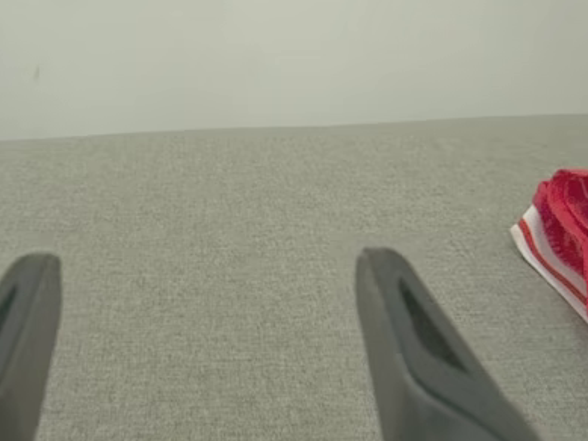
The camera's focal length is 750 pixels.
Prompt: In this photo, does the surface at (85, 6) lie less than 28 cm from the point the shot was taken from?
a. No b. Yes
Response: a

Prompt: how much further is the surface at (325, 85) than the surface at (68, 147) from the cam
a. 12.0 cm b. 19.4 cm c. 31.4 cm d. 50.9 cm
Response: b

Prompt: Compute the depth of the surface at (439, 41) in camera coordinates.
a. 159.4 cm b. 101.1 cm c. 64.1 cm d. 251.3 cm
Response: c

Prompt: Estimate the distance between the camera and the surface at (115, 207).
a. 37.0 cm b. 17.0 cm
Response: a

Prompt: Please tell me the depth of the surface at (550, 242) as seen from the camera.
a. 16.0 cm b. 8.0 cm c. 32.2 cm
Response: c

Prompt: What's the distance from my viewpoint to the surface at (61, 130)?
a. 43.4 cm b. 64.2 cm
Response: b

